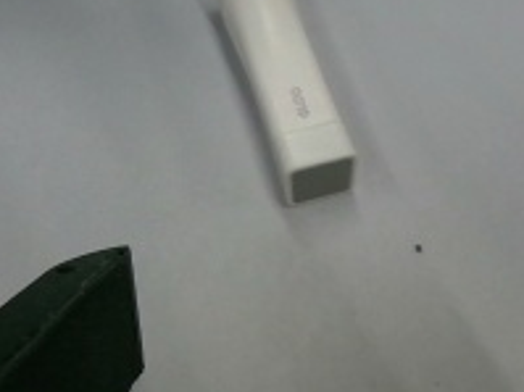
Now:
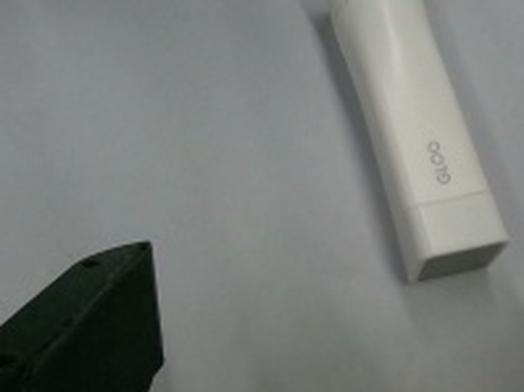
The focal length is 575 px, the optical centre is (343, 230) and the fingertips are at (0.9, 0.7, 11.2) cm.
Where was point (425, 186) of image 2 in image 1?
[289, 120]
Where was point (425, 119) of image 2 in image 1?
[289, 72]
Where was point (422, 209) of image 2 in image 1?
[287, 136]
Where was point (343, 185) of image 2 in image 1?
[234, 137]
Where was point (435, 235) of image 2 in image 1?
[297, 154]
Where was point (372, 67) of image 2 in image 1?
[248, 38]
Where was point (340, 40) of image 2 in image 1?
[227, 24]
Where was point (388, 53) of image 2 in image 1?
[260, 25]
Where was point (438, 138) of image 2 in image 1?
[300, 85]
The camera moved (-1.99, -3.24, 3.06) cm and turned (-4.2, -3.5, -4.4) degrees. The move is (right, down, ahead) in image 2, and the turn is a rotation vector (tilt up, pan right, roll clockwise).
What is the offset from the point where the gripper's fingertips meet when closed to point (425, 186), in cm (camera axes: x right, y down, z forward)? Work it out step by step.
In image 1: (289, 120)
Lens distortion: small
Without the rotation = (289, 120) rotated by (4.2, 3.5, 4.4) degrees = (334, 74)
Disparity in y = 74 − 186 = -112 px
Pixels from centre = 74 − 230 = -156 px
Depth = (focal length × move down − pixels from centre × move ahead) ÷ disparity = (575 × (-3.24) − (-156) × 3.06) ÷ (-112) = (-1863 − (-477.36)) ÷ (-112) = -1385.64 ÷ (-112) = 12.4 cm
Right of the camera = (x − centre x) × depth ÷ focal length = (425 − 343) × 12.4 ÷ 575 = 1.8 cm
Down from the camera = (y − centre y) × depth ÷ focal length = (186 − 230) × 12.4 ÷ 575 = -0.9 cm
Offset = (right, down, depth) − fingertips = (1.8, -0.9, 12.4) − (0.9, 0.7, 11.2) = (0.9, -1.6, 1.2) cm
Would closing now pinch that exact spot? no
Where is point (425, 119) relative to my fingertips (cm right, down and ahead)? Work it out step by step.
In image 1: (289, 72)
Lens distortion: small
Without the rotation = (289, 72) rotated by (4.2, 3.5, 4.4) degrees = (338, 24)
Disparity in y = 24 − 119 = -95 px
Pixels from centre = 24 − 230 = -206 px
Depth = (focal length × move down − pixels from centre × move ahead) ÷ disparity = (575 × (-3.24) − (-206) × 3.06) ÷ (-95) = (-1863 − (-630.36)) ÷ (-95) = -1232.64 ÷ (-95) = 13.0 cm
Right of the camera = (x − centre x) × depth ÷ focal length = (425 − 343) × 13.0 ÷ 575 = 1.9 cm
Down from the camera = (y − centre y) × depth ÷ focal length = (119 − 230) × 13.0 ÷ 575 = -2.5 cm
Offset = (right, down, depth) − fingertips = (1.9, -2.5, 13.0) − (0.9, 0.7, 11.2) = (1.0, -3.2, 1.8) cm
Would closing now pinch that exact spot? no
